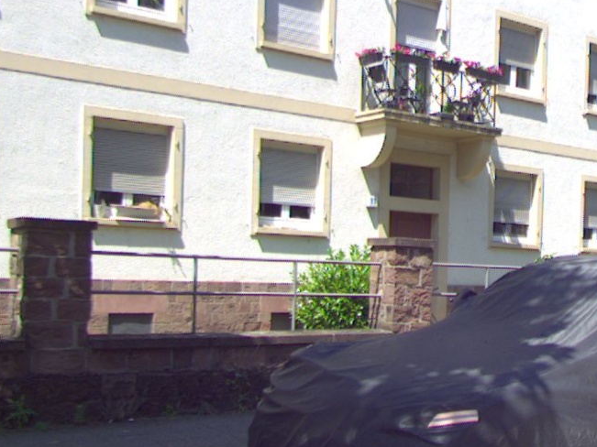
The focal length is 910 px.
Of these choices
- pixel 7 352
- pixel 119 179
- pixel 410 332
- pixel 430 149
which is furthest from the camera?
pixel 430 149

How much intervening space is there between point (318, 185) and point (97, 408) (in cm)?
887

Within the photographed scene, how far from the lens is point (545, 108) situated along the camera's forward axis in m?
19.0

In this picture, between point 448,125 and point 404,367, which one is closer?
point 404,367

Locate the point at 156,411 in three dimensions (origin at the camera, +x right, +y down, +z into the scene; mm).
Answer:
(-1205, 1590, 8200)

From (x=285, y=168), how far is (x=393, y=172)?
362 cm

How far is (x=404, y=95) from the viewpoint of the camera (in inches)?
666

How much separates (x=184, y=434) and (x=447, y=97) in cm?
1143

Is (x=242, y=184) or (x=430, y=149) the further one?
(x=430, y=149)

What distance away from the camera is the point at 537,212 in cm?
1890

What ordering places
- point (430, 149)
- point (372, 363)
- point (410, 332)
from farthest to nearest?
point (430, 149) → point (410, 332) → point (372, 363)

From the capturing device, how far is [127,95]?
14.6 m

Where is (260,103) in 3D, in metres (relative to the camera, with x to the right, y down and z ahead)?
(-0.56, -1.90, 15.66)

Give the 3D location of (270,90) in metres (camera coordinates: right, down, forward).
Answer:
(-0.39, -2.14, 15.79)

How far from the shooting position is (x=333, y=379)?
455cm

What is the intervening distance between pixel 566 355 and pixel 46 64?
36.7 feet

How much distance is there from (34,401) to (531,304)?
14.2 feet

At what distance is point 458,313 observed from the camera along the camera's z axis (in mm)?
5586

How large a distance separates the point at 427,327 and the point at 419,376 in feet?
3.69

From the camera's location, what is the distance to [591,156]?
1970 cm

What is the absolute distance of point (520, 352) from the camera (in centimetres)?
444

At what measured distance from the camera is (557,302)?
198 inches
